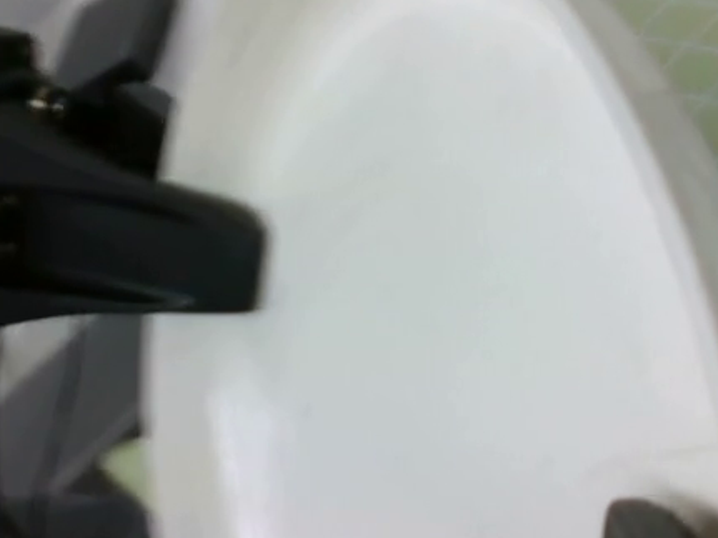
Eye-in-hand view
How far from the camera would you say the surface at <35, 130> is? Answer: Around 8.7 inches.
The surface at <134, 387> or the surface at <120, 295>: which one is nearer the camera? Answer: The surface at <120, 295>.
Is the distance from the camera to the surface at <94, 333> greater than the distance to the surface at <199, 435>? Answer: Yes.
What's the depth of the surface at <47, 392> in this frame? Answer: Around 29.5 inches.
How far off is the surface at <42, 4> from whoever took this picture? Answer: Around 58.4 inches.
